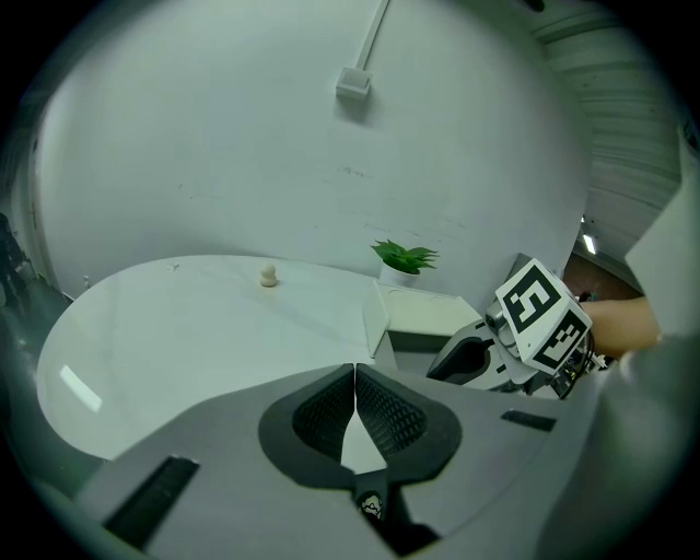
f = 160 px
From where this photo was taken, how far away is the surface at (307,200)? About 459 mm.
how far between the surface at (210,356) and the surface at (395,311) About 303 mm.
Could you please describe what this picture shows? A fisheye view from a gripper shows a white table against a pale wall, with several objects on it and a second gripper being held at the right.
Distance of the box at (421,342) relative to the surface at (236,208)? About 608 mm.
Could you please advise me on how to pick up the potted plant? Grip it gently by its white pot and keep it upright, avoiding the leaves.
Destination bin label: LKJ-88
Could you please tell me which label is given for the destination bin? LKJ-88
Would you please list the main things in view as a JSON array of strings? ["white table", "potted green plant", "small cream-coloured rounded object", "pale open box", "gripper with black-and-white markers", "person's arm", "wall-mounted box", "gripper jaws in the foreground"]
Identify whichever of the surface at (210,356) and the box at (421,342) lies farther from the camera. The box at (421,342).
